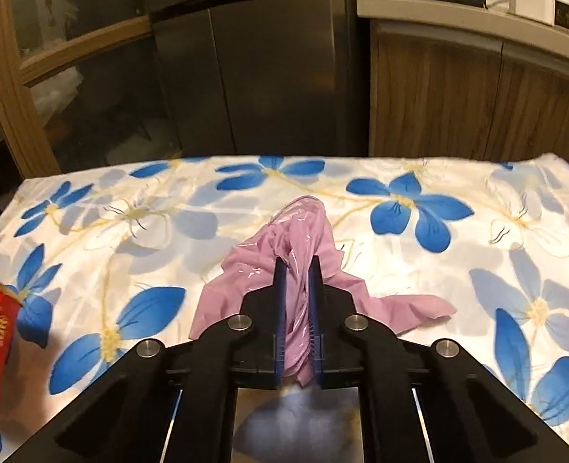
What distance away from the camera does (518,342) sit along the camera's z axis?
113 millimetres

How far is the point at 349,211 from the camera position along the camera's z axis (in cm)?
20.2

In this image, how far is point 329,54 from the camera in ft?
1.730

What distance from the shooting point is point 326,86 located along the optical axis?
22.97 inches

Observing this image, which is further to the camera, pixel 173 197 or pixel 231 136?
pixel 231 136

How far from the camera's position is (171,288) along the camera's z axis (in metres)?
0.166

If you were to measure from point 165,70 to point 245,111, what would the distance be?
39.4 centimetres

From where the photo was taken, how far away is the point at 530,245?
16.9 cm

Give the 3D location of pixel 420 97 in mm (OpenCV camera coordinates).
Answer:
(321, -309, 589)

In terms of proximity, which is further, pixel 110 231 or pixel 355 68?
pixel 355 68

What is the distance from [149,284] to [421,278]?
163 millimetres

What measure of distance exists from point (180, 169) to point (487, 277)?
11.00 inches

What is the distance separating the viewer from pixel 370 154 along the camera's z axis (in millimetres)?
783

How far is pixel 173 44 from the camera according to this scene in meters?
0.760

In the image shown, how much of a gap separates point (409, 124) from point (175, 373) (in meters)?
0.740

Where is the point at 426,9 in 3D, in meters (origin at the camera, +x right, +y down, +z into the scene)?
(0.297, -0.451, 0.429)

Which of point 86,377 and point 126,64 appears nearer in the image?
point 86,377

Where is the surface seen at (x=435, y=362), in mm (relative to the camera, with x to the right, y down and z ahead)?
(39, 36, 65)

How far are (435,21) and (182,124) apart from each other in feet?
2.948

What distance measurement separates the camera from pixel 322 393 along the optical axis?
117 millimetres

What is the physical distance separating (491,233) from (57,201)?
41.6 centimetres

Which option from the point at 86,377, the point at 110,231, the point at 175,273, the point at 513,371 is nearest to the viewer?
the point at 513,371

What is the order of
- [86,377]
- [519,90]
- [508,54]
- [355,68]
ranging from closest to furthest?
[86,377] < [508,54] < [519,90] < [355,68]
